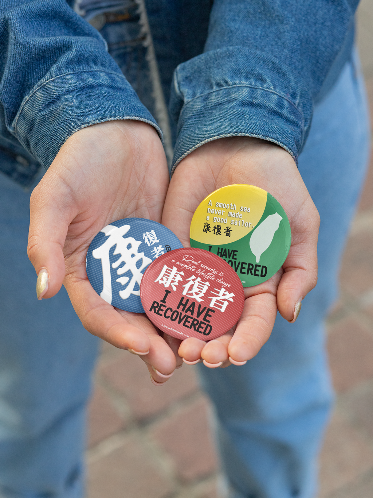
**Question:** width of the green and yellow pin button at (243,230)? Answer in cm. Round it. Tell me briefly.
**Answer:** It measures about 6 cm.

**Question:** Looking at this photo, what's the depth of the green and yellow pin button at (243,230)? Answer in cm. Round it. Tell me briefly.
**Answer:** Close to 43 cm.

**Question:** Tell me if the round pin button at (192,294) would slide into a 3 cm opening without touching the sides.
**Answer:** no

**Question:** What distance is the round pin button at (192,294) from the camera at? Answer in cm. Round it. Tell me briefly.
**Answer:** About 41 cm from the camera.

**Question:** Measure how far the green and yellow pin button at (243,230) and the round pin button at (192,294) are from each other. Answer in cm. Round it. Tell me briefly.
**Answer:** I'd say 5 cm.

